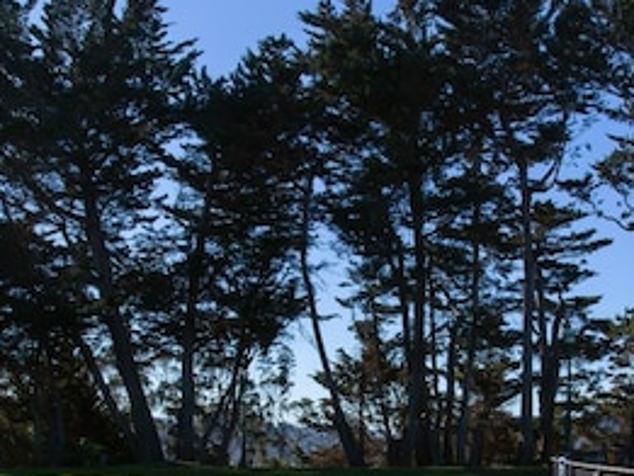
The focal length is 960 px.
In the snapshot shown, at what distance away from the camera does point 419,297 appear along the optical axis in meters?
31.5

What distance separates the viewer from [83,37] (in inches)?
1186

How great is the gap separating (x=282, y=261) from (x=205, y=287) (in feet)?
9.36

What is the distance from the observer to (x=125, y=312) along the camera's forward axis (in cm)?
3131

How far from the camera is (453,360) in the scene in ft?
121

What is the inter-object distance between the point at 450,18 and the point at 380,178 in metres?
6.03

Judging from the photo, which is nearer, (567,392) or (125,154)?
(125,154)

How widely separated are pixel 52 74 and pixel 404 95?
11.0 metres

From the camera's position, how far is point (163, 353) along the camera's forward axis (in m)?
33.9

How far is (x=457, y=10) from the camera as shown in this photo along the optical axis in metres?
31.0

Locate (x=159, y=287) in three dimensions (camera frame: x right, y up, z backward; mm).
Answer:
(-5122, -1606, -30566)

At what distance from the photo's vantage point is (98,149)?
96.6 feet

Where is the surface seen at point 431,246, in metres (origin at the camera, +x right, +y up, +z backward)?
(3.72, -0.29, -32.24)

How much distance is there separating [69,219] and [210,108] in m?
6.31

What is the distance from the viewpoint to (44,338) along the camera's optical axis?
31116mm

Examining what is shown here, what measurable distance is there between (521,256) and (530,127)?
5241 mm

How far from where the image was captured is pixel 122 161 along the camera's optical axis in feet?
98.9

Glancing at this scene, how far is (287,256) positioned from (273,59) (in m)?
6.61

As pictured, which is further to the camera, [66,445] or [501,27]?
[66,445]

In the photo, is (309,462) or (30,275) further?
(309,462)

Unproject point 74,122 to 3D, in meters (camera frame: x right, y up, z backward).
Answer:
(-7.36, 3.49, -28.43)
